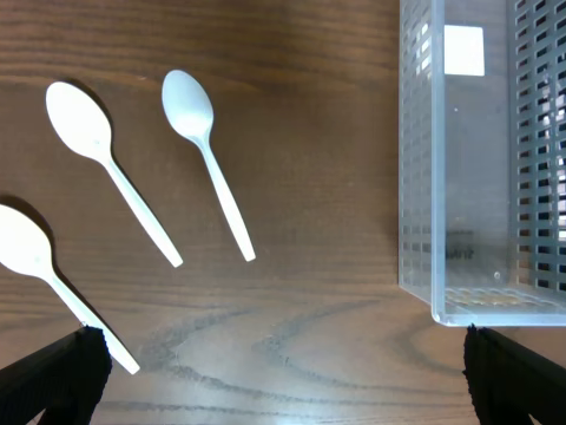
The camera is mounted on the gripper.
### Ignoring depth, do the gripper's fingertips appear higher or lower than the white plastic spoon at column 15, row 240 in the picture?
The gripper's fingertips are lower in the picture.

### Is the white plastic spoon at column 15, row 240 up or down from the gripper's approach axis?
Shift down.

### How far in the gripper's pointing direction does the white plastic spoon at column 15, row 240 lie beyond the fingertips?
Still 17.8 centimeters.

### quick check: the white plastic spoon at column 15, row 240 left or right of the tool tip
I'd say left.

